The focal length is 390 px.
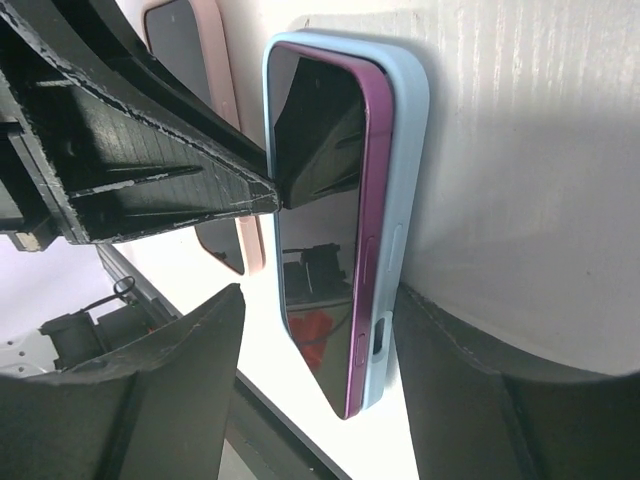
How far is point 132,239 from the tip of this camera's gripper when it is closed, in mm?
83

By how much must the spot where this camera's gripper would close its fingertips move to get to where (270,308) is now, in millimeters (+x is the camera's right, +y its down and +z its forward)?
(-31, 23, 100)

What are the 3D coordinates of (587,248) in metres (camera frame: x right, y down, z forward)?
(0.066, 0.001, 0.095)

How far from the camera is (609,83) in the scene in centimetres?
8.1

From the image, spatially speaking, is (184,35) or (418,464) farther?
(184,35)

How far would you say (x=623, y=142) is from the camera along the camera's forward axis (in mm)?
83

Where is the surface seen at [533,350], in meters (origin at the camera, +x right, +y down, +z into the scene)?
(0.064, 0.032, 0.117)

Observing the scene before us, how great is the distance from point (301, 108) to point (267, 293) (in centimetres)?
13.7

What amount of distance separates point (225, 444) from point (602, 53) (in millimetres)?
554

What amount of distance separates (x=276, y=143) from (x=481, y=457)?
128 mm

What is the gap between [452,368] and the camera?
0.081 metres

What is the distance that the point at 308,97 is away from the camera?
0.421 ft

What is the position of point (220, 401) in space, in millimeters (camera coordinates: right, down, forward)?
(-29, 45, 112)

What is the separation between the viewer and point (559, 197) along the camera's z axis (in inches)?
3.78

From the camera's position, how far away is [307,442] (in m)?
0.290

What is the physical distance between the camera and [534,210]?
0.334 feet

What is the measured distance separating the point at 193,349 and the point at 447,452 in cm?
6.1

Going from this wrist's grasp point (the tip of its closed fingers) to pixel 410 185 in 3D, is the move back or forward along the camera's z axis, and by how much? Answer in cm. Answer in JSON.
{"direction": "back", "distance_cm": 2.8}

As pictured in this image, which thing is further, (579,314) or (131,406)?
(579,314)

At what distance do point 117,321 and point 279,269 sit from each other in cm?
45.4

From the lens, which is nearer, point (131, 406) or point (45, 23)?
point (131, 406)

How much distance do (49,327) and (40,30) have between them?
48.9 cm

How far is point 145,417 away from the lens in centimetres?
6.5

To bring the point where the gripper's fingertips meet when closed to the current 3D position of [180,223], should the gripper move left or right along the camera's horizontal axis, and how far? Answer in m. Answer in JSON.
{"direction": "left", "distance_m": 0.058}

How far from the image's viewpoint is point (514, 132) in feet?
0.324

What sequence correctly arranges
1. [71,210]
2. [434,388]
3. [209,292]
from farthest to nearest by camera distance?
[209,292], [71,210], [434,388]

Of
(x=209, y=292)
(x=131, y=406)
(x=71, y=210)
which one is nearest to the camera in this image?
(x=131, y=406)
